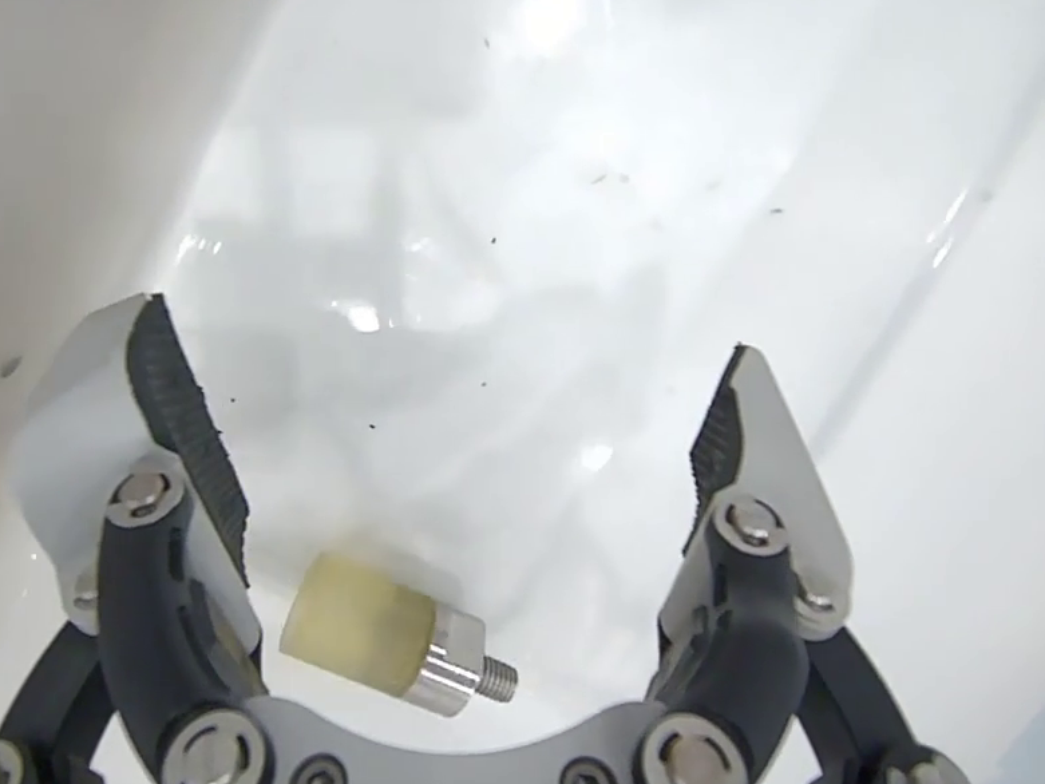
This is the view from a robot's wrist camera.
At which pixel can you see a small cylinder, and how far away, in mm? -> <384, 646>, 157 mm
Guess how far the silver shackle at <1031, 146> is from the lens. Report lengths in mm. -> Not in view
